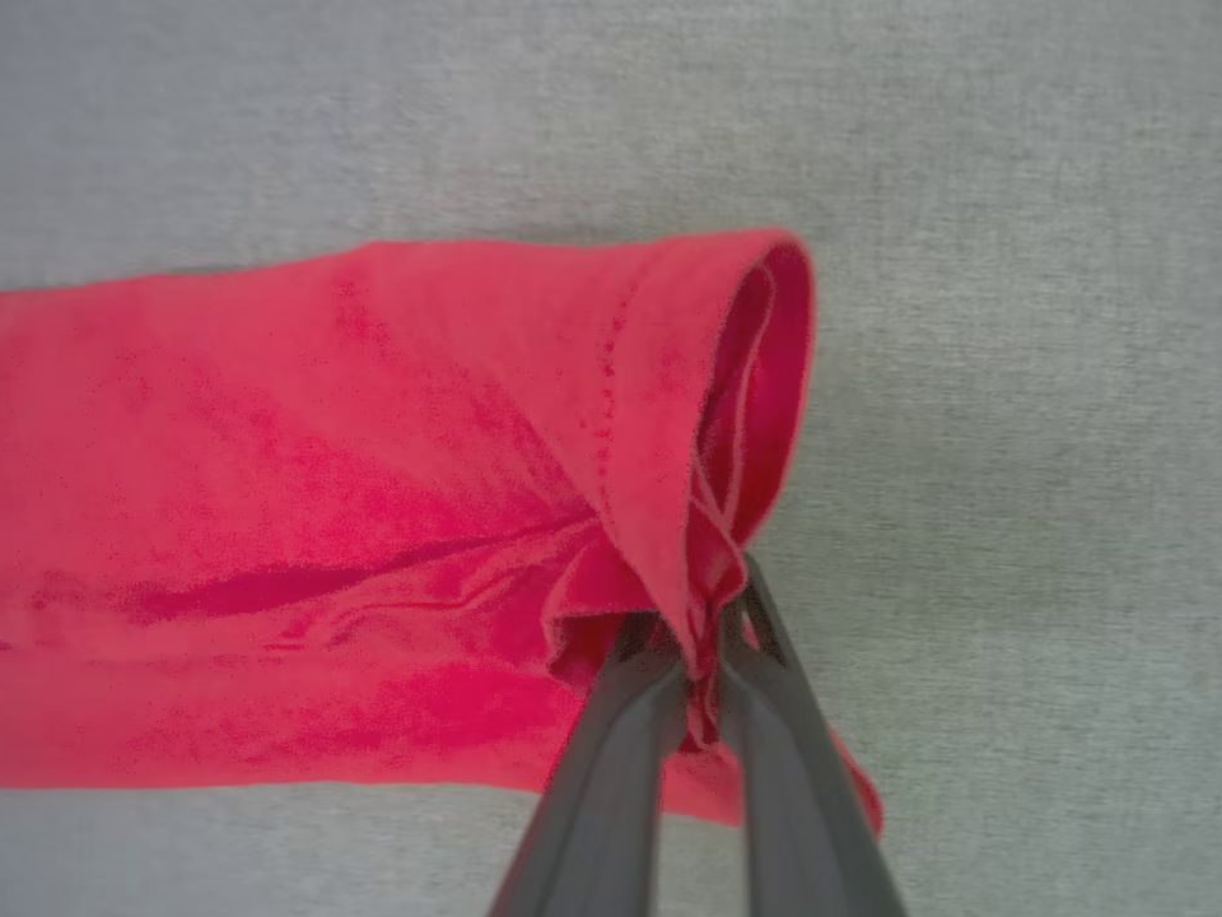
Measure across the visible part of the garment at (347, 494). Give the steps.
True size ≈ 13.9 cm
Edge pixels: (347, 252), (347, 780)
Size in pixels = 780 - 252 = 528 px
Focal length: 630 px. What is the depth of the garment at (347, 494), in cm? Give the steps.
Depth = focal length × true size / size in pixels = 630 × 13.9 / 528 = 16.6 cm
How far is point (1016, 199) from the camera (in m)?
0.151
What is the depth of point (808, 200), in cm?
15.4
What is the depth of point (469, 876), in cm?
17.5
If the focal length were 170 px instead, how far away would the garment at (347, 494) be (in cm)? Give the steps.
Depth = focal length × true size / size in pixels = 170 × 13.9 / 528 = 4.5 cm
